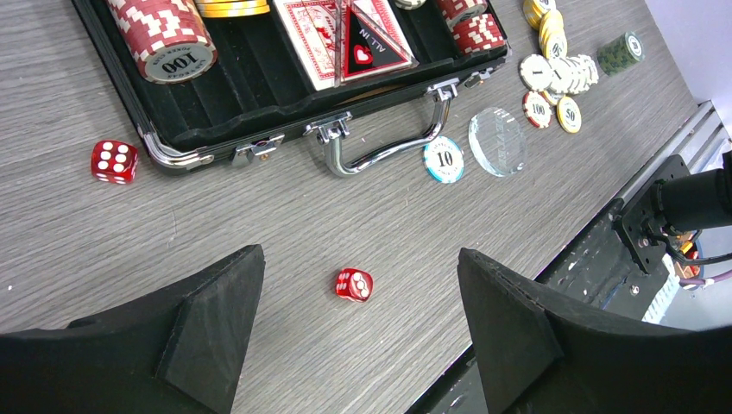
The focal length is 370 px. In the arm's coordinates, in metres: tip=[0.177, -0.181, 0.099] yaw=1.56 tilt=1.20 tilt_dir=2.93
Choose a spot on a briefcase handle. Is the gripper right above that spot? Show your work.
Briefcase handle: at (331, 128)
Going straight down, the gripper lands at: (291, 274)
Offset right in the image ≈ 0.011 m
Offset up in the image ≈ 0.084 m
Image right, in the arm's axes = (cos(yaw), sin(yaw)) = (cos(1.56), sin(1.56)) = (0.011, 1.000)
Image up, in the arm's axes = (-sin(yaw), cos(yaw)) = (-1.000, 0.011)
Move = offset right · image right + offset up · image up = 0.011 · (0.011, 1.000) + 0.084 · (-1.000, 0.011) = (-0.084, 0.012) m
New position = tip + move = (0.177, -0.181) + (-0.084, 0.012) = (0.093, -0.169) m
Length of the move = √((-0.084)² + 0.012²) = 0.085 m
Lined up (within 0.02 m)? 0.085 ≥ 0.02, so no
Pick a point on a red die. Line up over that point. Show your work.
Red die: at (113, 154)
Going straight down, the gripper lands at: (291, 274)
Offset right in the image ≈ -0.099 m
Offset up in the image ≈ 0.052 m
Image right, in the arm's axes = (cos(yaw), sin(yaw)) = (cos(1.56), sin(1.56)) = (0.011, 1.000)
Image up, in the arm's axes = (-sin(yaw), cos(yaw)) = (-1.000, 0.011)
Move = offset right · image right + offset up · image up = -0.099 · (0.011, 1.000) + 0.052 · (-1.000, 0.011) = (-0.053, -0.098) m
New position = tip + move = (0.177, -0.181) + (-0.053, -0.098) = (0.124, -0.279) m
Length of the move = √((-0.053)² + (-0.098)²) = 0.111 m
Lined up to begin with (within 0.02 m)? 0.111 ≥ 0.02, so no
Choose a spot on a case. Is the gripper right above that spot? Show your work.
Case: at (252, 82)
Going straight down, the gripper lands at: (291, 274)
Offset right in the image ≈ -0.035 m
Offset up in the image ≈ 0.117 m
Image right, in the arm's axes = (cos(yaw), sin(yaw)) = (cos(1.56), sin(1.56)) = (0.011, 1.000)
Image up, in the arm's axes = (-sin(yaw), cos(yaw)) = (-1.000, 0.011)
Move = offset right · image right + offset up · image up = -0.035 · (0.011, 1.000) + 0.117 · (-1.000, 0.011) = (-0.117, -0.034) m
New position = tip + move = (0.177, -0.181) + (-0.117, -0.034) = (0.060, -0.215) m
Length of the move = √((-0.117)² + (-0.034)²) = 0.122 m
Lined up (within 0.02 m)? 0.122 ≥ 0.02, so no
